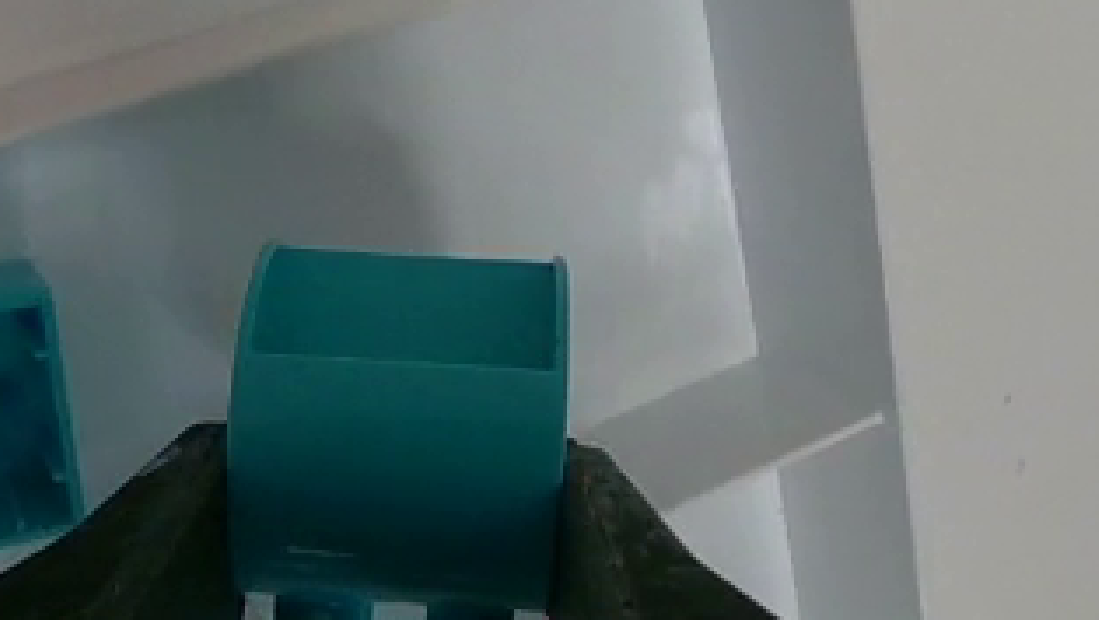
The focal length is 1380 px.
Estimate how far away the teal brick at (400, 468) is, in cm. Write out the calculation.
Real span ≈ 3.3 cm
Opposite edges: (230, 459), (565, 477)
Span in pixels = √((565 - 230)² + (477 - 459)²) = 335 px
Distance from the camera = focal length · real span / span in pixels = 1380 · 3.3 / 335 = 13.6 cm
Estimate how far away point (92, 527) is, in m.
0.113
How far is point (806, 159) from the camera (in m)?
0.210
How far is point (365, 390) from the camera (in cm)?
13.6
